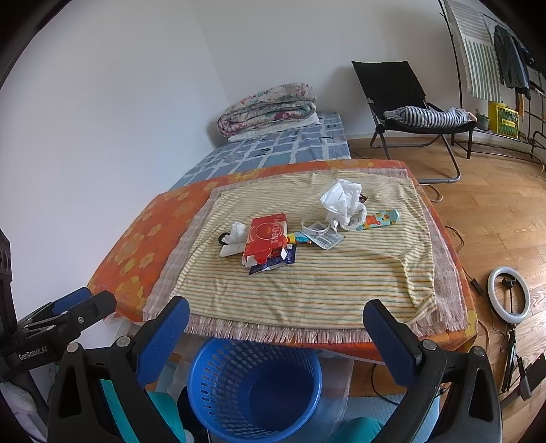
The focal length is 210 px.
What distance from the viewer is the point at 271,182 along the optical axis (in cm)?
66.0

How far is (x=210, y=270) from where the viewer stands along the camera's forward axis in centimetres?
44.4

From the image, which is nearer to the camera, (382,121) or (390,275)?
(390,275)

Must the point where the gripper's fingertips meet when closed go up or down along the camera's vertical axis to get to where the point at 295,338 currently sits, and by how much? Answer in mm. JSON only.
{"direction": "down", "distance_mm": 120}

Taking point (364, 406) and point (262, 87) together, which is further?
point (262, 87)

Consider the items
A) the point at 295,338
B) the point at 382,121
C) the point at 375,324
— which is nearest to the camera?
the point at 375,324

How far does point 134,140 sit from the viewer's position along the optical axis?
86.6cm

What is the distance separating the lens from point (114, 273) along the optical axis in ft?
1.933

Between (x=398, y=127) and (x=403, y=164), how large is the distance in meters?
0.382

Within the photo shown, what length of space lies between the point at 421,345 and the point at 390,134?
2.115 m

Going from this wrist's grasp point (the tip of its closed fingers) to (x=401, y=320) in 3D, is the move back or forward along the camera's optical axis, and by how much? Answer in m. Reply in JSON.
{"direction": "forward", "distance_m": 0.131}

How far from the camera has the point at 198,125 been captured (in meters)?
1.363

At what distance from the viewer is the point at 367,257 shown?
1.182 feet

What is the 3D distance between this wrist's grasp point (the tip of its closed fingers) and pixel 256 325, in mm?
227

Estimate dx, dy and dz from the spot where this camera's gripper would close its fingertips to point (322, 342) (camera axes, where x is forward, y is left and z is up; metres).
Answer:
(0.150, -0.071, -0.121)

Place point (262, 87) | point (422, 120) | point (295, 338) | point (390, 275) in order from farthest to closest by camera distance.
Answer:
1. point (262, 87)
2. point (422, 120)
3. point (390, 275)
4. point (295, 338)

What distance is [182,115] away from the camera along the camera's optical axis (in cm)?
119.0

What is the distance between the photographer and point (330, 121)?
1321 mm

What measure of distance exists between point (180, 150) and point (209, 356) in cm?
128.0

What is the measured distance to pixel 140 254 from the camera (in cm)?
61.9

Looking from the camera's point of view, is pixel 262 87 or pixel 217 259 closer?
pixel 217 259

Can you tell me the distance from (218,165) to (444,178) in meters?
1.395

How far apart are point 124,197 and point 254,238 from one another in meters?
0.860

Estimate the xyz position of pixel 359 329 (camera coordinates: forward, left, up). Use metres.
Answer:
(0.277, -0.128, -0.139)

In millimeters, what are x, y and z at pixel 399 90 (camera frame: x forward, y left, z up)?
(1101, -956, 1125)

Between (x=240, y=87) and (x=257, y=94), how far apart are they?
2.066 feet

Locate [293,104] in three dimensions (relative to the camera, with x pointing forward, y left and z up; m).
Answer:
(1.234, -0.130, 0.910)
